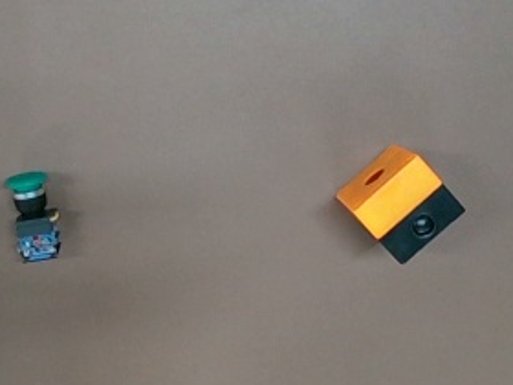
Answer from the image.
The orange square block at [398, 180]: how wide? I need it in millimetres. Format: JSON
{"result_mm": 72}

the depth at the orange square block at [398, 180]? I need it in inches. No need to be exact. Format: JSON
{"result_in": 23}

